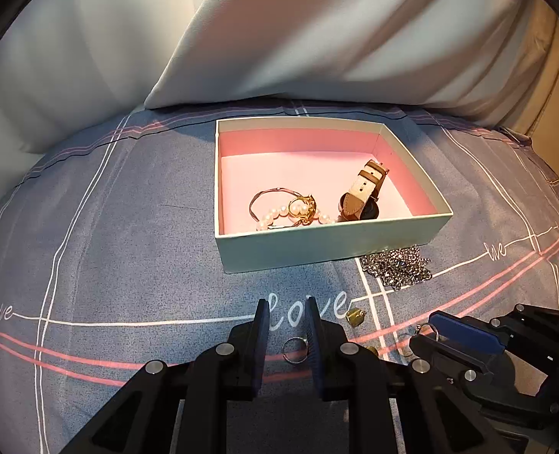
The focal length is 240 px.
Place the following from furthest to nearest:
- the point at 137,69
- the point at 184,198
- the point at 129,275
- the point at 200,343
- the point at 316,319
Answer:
the point at 137,69 > the point at 184,198 > the point at 129,275 > the point at 200,343 > the point at 316,319

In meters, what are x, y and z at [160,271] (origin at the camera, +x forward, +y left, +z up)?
(0.167, 0.094, -0.034)

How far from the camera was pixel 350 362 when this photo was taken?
6.8cm

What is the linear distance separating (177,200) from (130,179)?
3.59 inches

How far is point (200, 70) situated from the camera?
23.5 cm

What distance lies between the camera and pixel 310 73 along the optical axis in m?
0.26

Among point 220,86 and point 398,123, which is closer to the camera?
point 220,86

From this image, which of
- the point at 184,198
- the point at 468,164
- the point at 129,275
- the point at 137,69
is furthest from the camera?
the point at 468,164

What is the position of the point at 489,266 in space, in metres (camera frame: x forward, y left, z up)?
(0.178, -0.229, -0.038)

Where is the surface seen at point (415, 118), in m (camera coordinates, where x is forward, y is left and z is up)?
(0.375, -0.266, 0.223)

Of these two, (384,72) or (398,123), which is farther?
(398,123)

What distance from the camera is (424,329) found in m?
0.15

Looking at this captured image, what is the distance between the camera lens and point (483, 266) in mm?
180

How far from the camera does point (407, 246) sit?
0.644 ft

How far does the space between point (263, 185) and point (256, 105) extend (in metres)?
0.19

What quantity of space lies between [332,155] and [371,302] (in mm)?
183

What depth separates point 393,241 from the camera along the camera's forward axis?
0.18 m

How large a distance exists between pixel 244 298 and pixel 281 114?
0.923 ft

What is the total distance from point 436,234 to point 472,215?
9.6 cm

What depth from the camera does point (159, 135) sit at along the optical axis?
30.1 cm

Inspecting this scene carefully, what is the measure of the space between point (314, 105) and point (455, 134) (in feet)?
1.01

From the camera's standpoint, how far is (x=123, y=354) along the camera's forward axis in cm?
12.3

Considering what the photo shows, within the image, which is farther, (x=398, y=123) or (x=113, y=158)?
(x=398, y=123)
